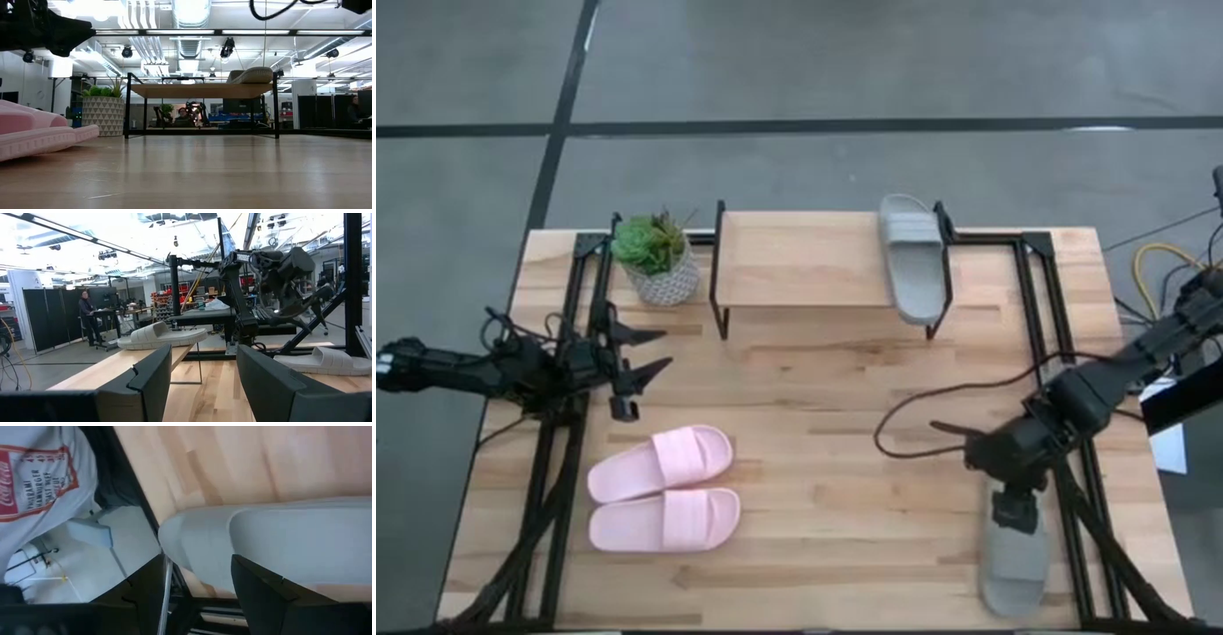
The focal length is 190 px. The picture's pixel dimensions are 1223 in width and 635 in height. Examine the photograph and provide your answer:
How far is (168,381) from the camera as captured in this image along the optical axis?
9.4cm

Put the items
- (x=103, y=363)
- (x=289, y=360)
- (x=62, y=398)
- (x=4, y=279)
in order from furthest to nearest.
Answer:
(x=4, y=279)
(x=289, y=360)
(x=103, y=363)
(x=62, y=398)

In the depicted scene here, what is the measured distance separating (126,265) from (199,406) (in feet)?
17.589

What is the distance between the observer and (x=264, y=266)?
56.1 centimetres

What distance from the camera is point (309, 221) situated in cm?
453.8

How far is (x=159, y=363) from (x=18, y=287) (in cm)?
566.5

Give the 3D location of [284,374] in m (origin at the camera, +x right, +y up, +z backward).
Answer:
(0.036, -0.020, -0.069)

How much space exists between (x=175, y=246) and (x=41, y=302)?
3.524 meters

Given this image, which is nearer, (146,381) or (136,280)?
(146,381)

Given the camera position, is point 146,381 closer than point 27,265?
Yes

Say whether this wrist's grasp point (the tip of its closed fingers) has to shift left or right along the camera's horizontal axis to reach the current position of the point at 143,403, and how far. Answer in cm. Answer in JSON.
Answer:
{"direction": "left", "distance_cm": 2.4}

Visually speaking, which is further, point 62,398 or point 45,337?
point 45,337

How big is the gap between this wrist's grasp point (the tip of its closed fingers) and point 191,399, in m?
0.542

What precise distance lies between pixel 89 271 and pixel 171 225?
8.485 feet

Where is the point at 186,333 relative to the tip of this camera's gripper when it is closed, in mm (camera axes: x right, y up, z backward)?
(-17, -27, -509)

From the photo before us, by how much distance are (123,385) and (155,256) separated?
5.529 meters

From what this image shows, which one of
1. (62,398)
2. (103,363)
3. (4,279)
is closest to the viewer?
(62,398)

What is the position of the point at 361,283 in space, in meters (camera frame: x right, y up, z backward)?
(0.598, 0.125, -0.641)

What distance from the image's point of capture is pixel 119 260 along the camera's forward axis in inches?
206.95

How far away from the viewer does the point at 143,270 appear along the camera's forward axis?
5338 millimetres

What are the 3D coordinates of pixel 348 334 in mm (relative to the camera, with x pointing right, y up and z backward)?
(603, -57, -697)

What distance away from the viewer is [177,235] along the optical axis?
16.044 ft

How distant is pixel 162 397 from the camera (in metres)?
0.083

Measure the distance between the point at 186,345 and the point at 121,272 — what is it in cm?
534.1

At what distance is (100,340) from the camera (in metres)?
4.438

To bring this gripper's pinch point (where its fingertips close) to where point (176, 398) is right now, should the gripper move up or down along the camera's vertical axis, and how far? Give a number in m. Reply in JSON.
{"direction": "down", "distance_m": 0.241}

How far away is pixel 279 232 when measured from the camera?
4686mm
